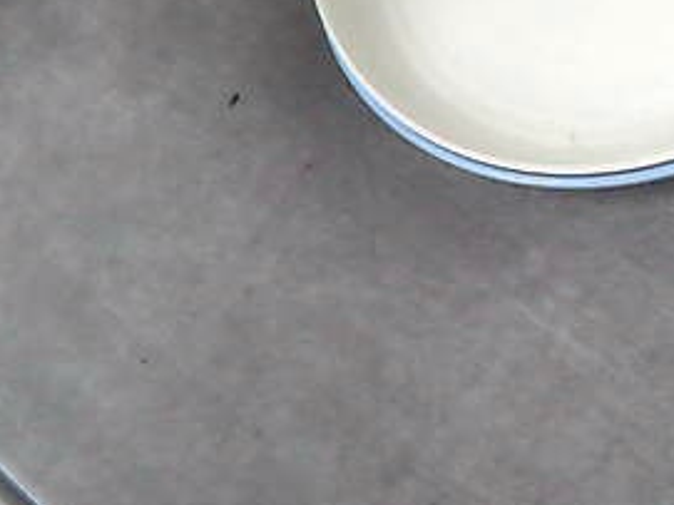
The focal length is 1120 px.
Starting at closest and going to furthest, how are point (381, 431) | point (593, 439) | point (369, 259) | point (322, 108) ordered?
point (593, 439) → point (381, 431) → point (369, 259) → point (322, 108)

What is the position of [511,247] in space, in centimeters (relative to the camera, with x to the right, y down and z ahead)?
(5.5, -0.2, 35.0)

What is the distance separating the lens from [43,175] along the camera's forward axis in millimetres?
434

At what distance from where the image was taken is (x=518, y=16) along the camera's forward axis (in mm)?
368

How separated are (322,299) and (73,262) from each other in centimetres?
10.1

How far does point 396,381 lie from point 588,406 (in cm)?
6.1

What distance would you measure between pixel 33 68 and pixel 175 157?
0.08m

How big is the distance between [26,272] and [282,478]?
0.13 metres

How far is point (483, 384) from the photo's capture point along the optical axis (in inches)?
13.28

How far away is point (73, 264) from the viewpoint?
1.362 feet

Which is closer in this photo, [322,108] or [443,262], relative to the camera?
[443,262]

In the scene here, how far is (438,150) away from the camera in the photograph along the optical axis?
1.137ft

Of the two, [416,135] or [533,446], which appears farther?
[416,135]

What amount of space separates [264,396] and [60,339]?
0.09 metres

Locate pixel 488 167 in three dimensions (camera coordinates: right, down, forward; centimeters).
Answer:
(4.6, -2.6, 33.6)

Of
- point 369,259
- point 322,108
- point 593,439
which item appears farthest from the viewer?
point 322,108

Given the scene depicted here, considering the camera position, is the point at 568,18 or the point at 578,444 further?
the point at 568,18

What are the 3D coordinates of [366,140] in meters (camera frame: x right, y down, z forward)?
(0.010, -0.038, 0.385)

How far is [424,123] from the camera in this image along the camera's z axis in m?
0.35

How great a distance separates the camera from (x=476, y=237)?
35.6 centimetres

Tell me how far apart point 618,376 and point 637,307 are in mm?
22

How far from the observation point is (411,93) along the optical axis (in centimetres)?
36.0

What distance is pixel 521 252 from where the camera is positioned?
0.35 meters
